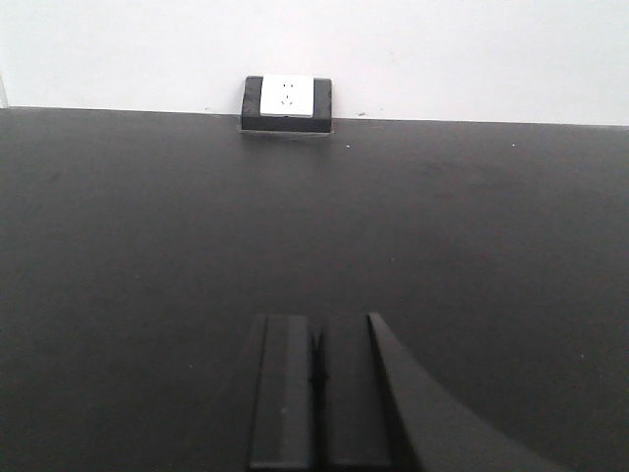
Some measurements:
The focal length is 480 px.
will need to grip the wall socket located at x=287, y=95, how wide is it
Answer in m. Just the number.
0.085
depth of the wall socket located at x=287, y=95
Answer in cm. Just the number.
79.4
